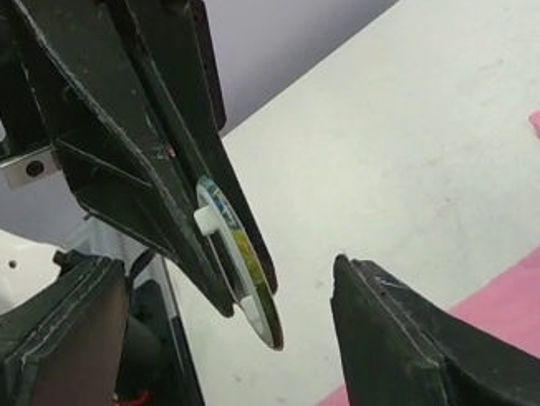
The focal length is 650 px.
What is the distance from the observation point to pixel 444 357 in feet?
0.295

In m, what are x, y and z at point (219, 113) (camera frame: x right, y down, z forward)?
(-0.018, -0.032, 0.232)

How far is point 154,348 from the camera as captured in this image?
60.0cm

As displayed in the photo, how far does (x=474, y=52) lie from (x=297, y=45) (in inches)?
9.31

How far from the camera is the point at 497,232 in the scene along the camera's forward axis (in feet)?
1.676

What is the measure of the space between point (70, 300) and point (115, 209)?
90mm

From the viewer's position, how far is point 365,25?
81.5cm

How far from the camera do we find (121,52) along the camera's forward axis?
0.168 m

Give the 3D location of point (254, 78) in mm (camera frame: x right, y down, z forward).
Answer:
(-20, -156, 811)

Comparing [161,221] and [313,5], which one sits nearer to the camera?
[161,221]

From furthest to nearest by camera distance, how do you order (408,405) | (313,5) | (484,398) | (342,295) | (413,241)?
(313,5) → (413,241) → (342,295) → (408,405) → (484,398)

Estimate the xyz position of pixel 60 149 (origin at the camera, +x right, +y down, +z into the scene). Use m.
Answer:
(-0.066, -0.017, 0.202)

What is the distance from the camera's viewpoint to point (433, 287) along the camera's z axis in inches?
20.24

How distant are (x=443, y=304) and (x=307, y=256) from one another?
14.4 cm

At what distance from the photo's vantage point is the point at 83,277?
129 mm

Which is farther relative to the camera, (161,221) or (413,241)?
(413,241)

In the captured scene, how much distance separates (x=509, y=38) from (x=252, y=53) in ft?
0.982

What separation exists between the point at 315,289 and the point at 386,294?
1.509ft

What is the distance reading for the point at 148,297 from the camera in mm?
673

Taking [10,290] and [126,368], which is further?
[126,368]

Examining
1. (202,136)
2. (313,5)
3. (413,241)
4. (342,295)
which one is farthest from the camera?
(313,5)

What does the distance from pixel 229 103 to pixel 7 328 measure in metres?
0.736

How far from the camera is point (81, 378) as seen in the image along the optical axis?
11.3cm
